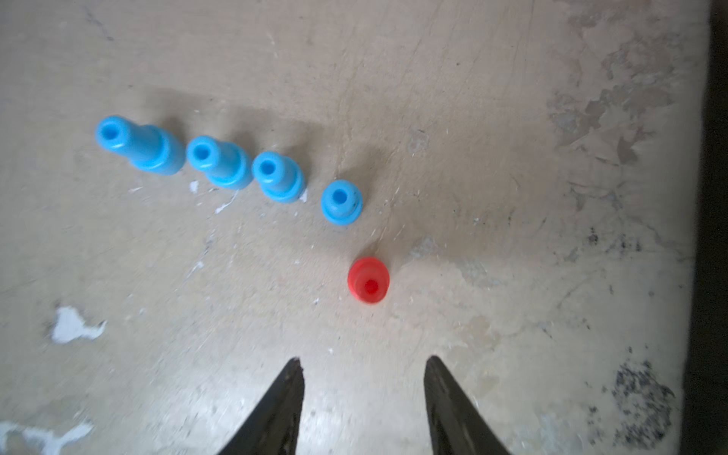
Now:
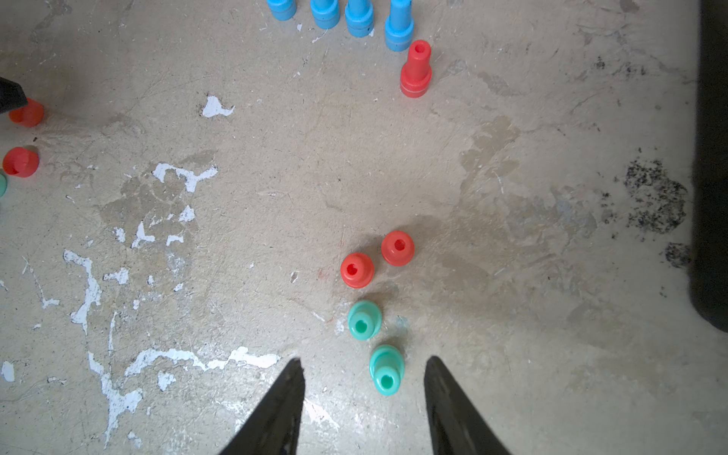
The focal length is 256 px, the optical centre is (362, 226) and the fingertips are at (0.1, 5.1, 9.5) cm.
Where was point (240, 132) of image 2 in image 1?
[119, 364]
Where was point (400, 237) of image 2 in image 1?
out of view
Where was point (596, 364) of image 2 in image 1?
out of view
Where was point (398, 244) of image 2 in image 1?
out of view
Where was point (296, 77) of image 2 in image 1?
[197, 271]
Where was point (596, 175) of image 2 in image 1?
[584, 386]
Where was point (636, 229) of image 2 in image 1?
[623, 447]
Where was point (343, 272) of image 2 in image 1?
out of view
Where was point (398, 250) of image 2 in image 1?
out of view
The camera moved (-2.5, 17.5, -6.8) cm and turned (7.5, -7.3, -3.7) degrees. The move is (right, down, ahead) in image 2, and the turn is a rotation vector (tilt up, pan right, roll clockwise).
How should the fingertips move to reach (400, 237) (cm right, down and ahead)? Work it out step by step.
Same point in image 1: out of view, so can't triangulate
Depth ≈ 17.7 cm
Right of the camera = (x − centre x) × depth / focal length = (400 − 362) × 17.7 / 256 = 2.6 cm
Down from the camera = (y − centre y) × depth / focal length = (237 − 226) × 17.7 / 256 = 0.8 cm
From the fingertips = (right, down, depth) − fingertips = (2.6, 0.8, 17.7) − (0.1, 5.1, 9.5) = (2.5, -4.3, 8.2) cm
Between the fingers? no
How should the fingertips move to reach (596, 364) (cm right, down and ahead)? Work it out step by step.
Same point in image 1: out of view, so can't triangulate
Depth ≈ 18.9 cm
Right of the camera ≈ 17.3 cm
Down from the camera ≈ 9.5 cm
From the fingertips = (right, down, depth) − fingertips = (17.3, 9.5, 18.9) − (0.1, 5.1, 9.5) = (17.2, 4.4, 9.4) cm
Between the fingers? no
